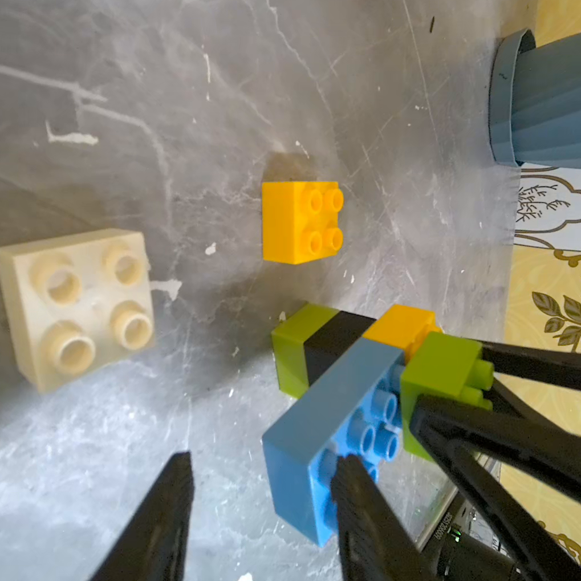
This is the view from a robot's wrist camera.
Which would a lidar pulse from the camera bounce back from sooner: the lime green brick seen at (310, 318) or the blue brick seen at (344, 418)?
the blue brick
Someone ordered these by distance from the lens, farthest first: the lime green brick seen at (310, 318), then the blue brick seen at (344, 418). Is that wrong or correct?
correct
